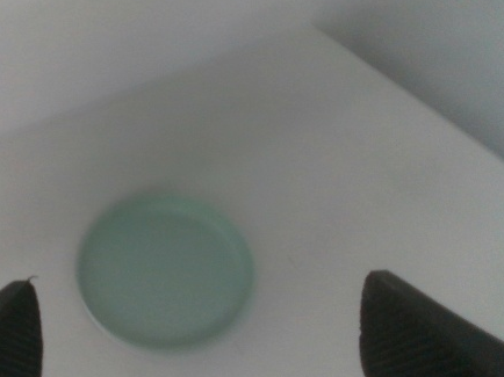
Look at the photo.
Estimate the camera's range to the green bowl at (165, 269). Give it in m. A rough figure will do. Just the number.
0.57

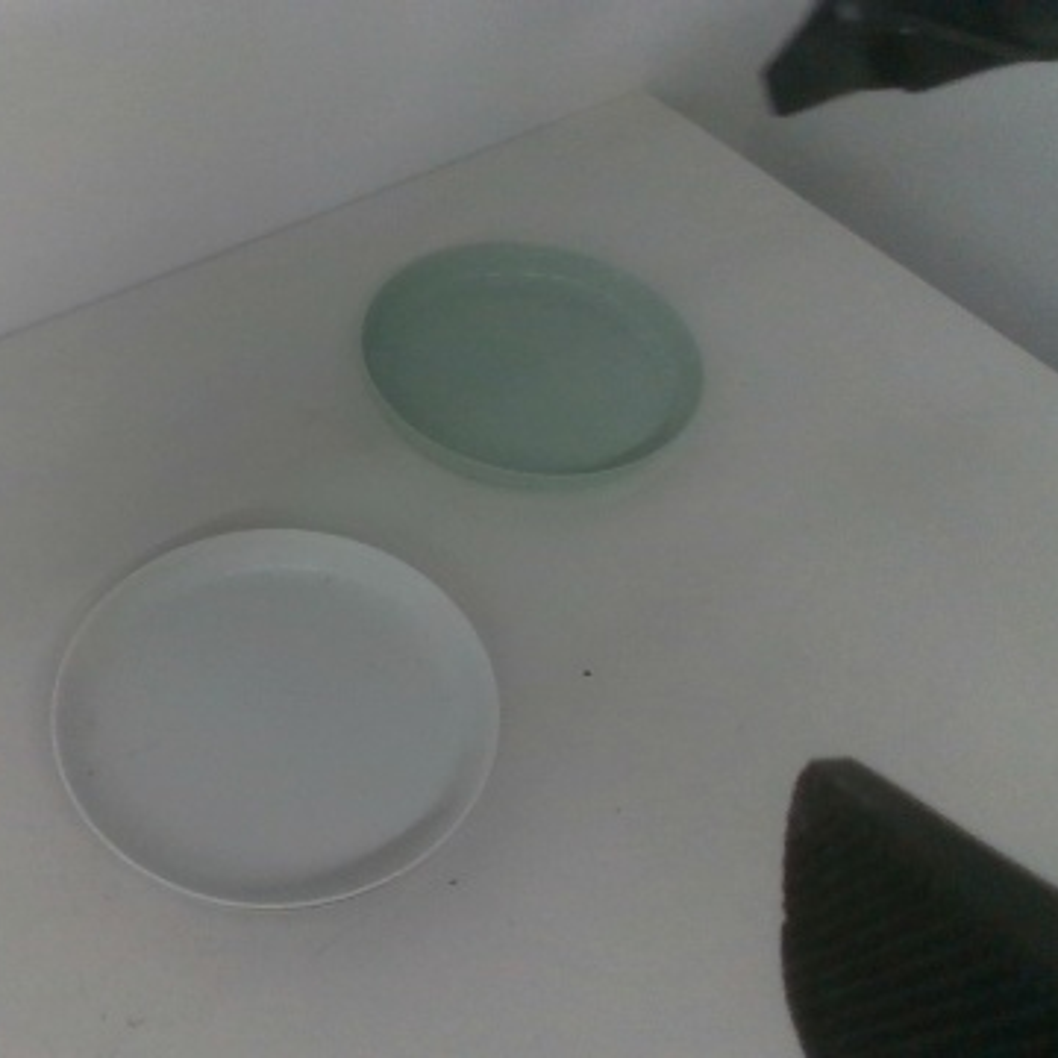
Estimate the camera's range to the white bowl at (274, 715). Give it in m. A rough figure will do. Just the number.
0.57

